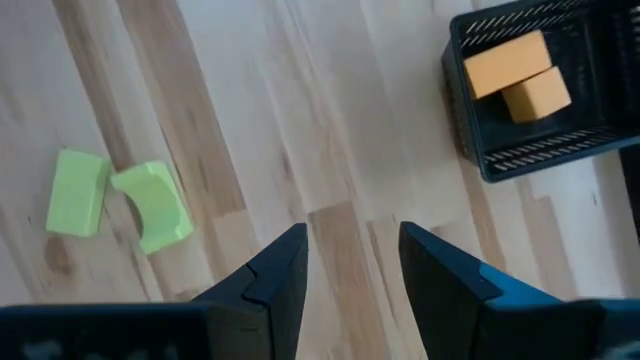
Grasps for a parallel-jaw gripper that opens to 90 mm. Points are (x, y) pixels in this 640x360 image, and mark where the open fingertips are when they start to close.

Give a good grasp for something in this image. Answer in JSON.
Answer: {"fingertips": [[130, 216], [195, 189]]}

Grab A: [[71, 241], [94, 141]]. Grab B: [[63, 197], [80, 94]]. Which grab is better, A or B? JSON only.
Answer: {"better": "A", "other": "finger_hits_object"}

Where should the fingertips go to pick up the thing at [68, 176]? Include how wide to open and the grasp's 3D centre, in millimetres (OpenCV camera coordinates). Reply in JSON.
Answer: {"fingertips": [[48, 185], [119, 198]], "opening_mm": 53, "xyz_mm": [-188, 8, 248]}

